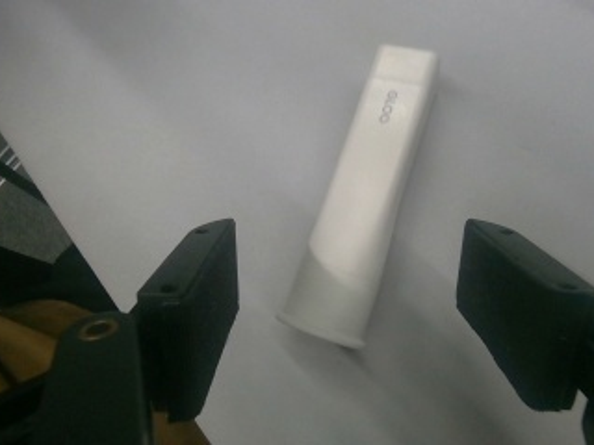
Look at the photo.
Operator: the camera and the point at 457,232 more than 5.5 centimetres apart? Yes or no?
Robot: yes
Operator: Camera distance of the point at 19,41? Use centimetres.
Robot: approximately 19.6 centimetres
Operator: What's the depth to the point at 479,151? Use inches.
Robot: approximately 5.0 inches
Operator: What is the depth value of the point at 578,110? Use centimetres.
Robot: approximately 12.1 centimetres
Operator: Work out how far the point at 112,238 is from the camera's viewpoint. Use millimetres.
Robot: approximately 157 millimetres
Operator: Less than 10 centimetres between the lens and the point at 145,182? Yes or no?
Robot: no
